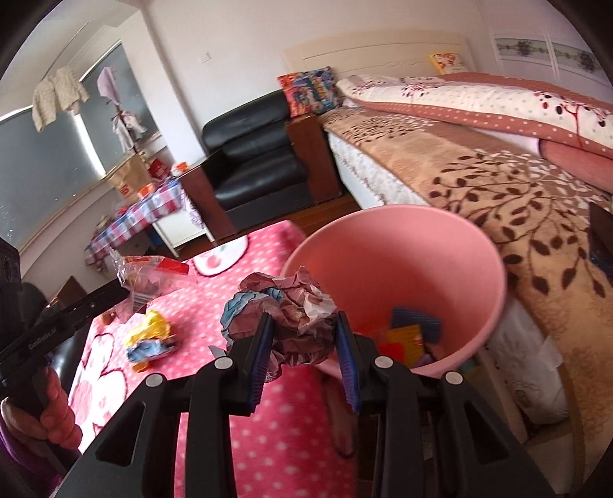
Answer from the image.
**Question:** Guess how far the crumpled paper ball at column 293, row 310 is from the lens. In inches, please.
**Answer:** Looks like 4.5 in.

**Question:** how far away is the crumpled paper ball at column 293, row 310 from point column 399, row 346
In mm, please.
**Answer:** Roughly 276 mm.

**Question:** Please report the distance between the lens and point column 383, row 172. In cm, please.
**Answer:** 57.8 cm or so.

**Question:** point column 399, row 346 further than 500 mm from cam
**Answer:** No.

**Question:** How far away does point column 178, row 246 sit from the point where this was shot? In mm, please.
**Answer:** About 1677 mm.

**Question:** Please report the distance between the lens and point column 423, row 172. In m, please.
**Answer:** 0.381 m or so.

